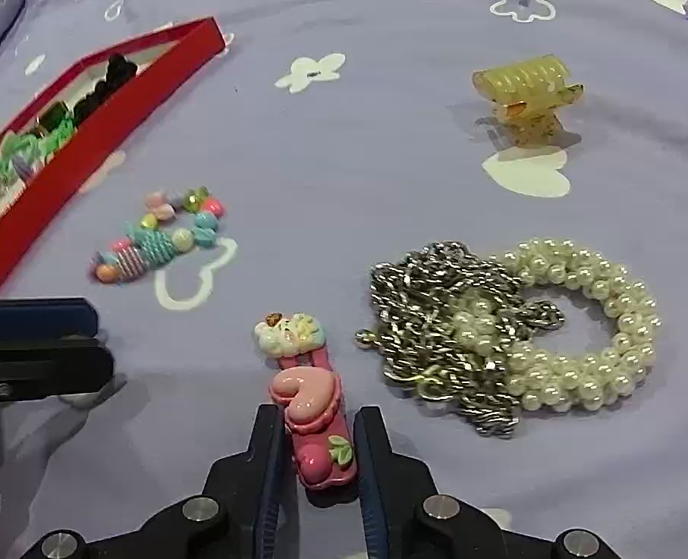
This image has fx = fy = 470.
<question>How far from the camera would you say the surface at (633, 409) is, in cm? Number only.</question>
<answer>10.5</answer>
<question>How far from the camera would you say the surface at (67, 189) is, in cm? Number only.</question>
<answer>24.9</answer>
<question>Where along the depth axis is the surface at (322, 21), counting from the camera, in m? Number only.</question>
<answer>0.302</answer>
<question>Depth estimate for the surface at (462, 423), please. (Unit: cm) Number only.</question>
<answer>11.9</answer>
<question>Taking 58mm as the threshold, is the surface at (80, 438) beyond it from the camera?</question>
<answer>yes</answer>
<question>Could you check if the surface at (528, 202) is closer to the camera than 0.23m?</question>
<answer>yes</answer>
